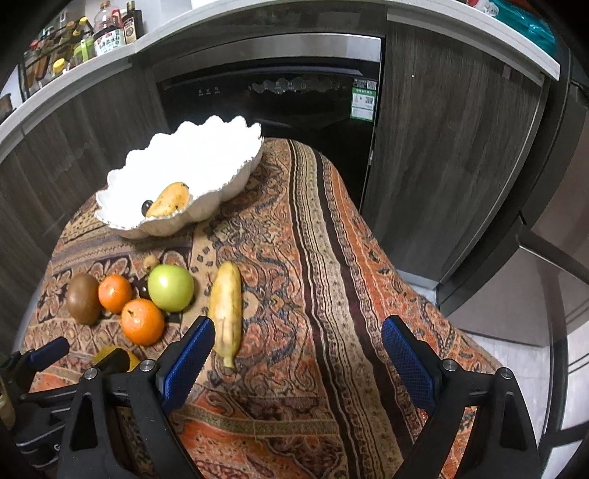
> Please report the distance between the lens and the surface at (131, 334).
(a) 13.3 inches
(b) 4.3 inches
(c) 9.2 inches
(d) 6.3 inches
(d) 6.3 inches
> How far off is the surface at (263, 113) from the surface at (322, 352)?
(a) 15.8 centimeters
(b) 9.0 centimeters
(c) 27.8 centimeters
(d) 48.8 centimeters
(d) 48.8 centimeters
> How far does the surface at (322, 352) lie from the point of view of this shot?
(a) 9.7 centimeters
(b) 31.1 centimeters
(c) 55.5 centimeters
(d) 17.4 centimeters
(d) 17.4 centimeters
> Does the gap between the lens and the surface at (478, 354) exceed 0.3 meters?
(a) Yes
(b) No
(b) No
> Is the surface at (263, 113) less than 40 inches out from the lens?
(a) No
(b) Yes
(b) Yes
